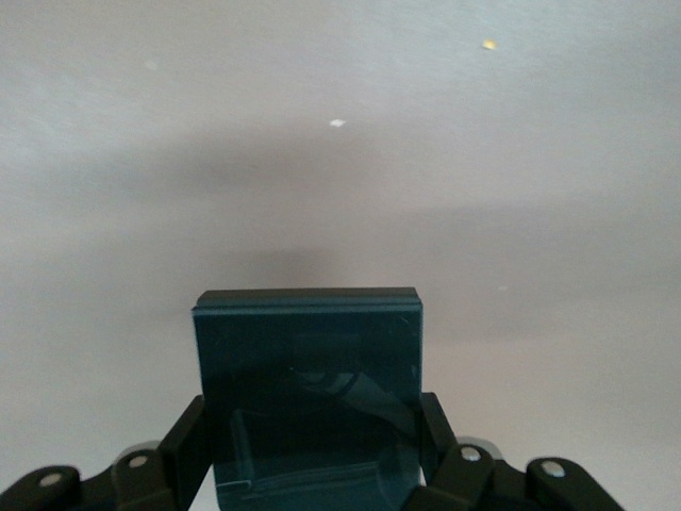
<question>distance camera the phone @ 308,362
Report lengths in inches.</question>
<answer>5.3 in</answer>
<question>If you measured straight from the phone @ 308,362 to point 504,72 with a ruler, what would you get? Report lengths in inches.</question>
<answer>6.8 in</answer>
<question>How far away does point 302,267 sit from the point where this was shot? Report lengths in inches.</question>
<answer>9.7 in</answer>
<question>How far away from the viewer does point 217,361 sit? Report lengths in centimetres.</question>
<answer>13.5 cm</answer>
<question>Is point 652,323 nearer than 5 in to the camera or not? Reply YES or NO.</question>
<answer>NO</answer>
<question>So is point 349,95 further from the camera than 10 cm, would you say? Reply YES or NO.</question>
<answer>YES</answer>
